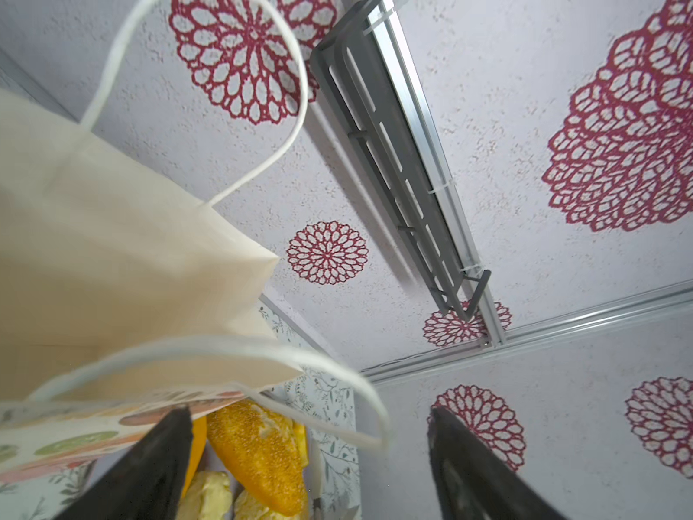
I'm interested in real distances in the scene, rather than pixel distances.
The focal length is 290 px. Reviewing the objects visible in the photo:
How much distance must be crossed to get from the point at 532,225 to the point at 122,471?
25.89 inches

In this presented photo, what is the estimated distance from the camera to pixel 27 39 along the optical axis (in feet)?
1.058

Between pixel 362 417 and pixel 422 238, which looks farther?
pixel 362 417

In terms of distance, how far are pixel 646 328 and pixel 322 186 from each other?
75.3cm

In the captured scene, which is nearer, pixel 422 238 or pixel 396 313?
pixel 422 238

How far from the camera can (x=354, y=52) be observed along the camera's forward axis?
12.95 inches

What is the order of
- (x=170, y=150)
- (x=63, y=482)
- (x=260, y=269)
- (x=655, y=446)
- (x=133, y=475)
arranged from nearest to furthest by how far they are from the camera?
(x=133, y=475) < (x=260, y=269) < (x=63, y=482) < (x=170, y=150) < (x=655, y=446)

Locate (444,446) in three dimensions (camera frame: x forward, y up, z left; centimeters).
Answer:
(9.6, -5.5, -3.0)

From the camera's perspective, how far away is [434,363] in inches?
33.67

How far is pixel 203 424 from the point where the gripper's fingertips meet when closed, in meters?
0.327

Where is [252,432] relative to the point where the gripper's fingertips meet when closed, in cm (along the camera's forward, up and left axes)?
(27.9, -16.2, 11.2)

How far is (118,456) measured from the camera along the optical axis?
6.4 centimetres

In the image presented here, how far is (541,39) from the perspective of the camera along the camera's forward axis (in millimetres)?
389

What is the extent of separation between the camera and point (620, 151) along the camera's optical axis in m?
0.495

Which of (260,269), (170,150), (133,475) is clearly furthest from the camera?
(170,150)

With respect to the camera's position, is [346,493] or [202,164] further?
[346,493]

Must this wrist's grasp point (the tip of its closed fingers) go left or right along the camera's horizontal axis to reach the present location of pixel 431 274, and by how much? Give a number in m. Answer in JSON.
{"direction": "right", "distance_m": 0.153}

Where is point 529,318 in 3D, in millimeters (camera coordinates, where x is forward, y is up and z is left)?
(777, -133, -436)

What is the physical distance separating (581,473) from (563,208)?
0.477 meters

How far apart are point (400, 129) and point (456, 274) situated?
30.1 centimetres

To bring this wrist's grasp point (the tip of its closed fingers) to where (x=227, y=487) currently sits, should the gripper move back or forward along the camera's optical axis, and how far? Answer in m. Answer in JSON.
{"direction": "forward", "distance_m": 0.241}

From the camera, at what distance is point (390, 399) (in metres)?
0.877

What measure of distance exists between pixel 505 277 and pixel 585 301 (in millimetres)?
218

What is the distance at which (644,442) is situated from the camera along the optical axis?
0.619m

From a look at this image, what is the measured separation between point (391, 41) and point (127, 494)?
1.375 ft

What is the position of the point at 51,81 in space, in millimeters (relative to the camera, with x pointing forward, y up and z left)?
(351, 233, 410)

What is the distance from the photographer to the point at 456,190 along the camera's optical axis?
19.14 inches
